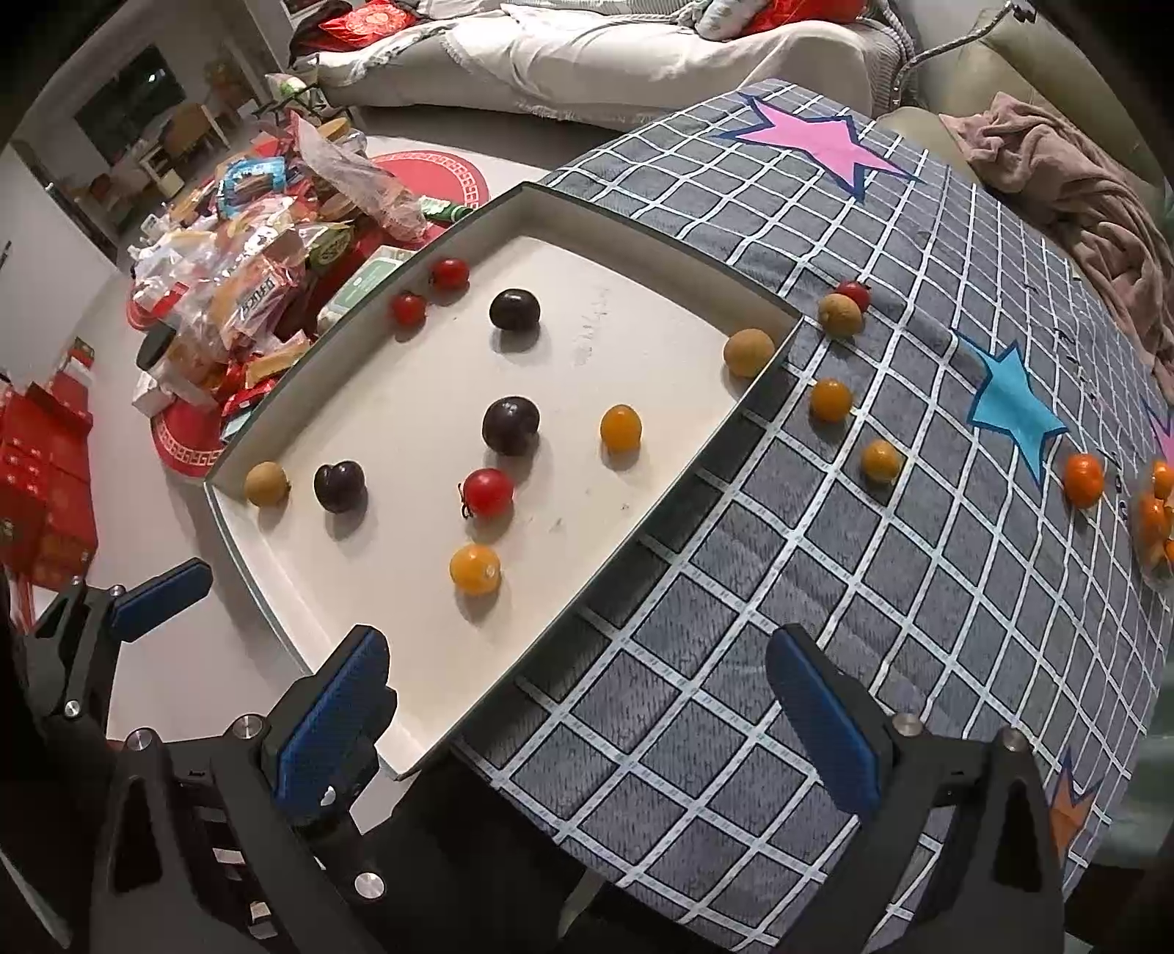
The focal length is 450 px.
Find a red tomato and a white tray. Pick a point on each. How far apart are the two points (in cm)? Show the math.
Red tomato: pixel (486, 492), depth ≈ 19.6 cm
White tray: pixel (637, 312), depth ≈ 24.1 cm
Offset across the image ≈ 12.7 cm
Depth offset = 24.1 − 19.6 = 4.5 cm
Straight-line distance = √(offset across the image² + depth offset²) = √(12.7² + 4.5²) = 13.5 cm
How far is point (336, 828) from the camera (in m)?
0.08
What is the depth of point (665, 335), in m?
0.23
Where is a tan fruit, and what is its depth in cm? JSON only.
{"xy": [748, 352], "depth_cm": 20.6}
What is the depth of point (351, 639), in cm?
9.6
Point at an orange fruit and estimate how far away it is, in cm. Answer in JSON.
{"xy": [829, 395], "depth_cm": 19.9}
